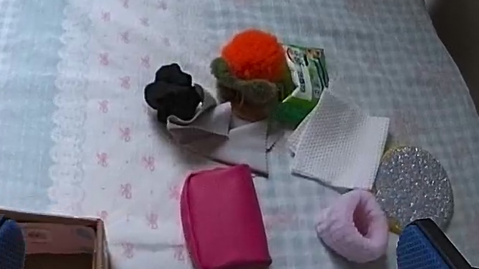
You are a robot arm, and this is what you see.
For someone standing across from the camera and looking straight back at it, is the orange pompom to the right or left of the glittery disc?
right

Which way, leftward or rightward in the camera's view, must the orange pompom be slid to knock into the glittery disc?
rightward

